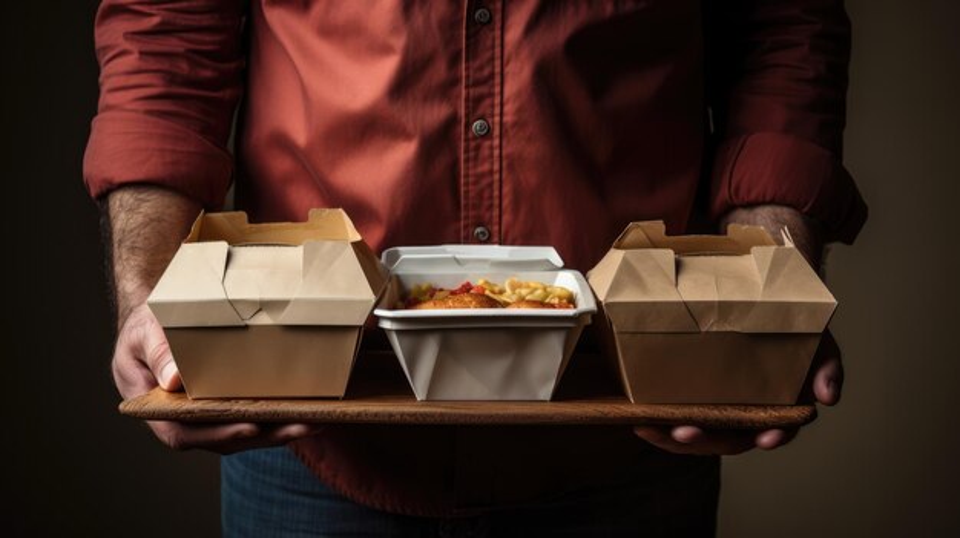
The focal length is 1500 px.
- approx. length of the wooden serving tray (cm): 42.9
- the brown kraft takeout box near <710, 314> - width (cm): 14.3
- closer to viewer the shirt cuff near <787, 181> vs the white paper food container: white paper food container
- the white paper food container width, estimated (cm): 12.8
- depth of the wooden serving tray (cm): 92.2
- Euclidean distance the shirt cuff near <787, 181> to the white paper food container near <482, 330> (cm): 34.0
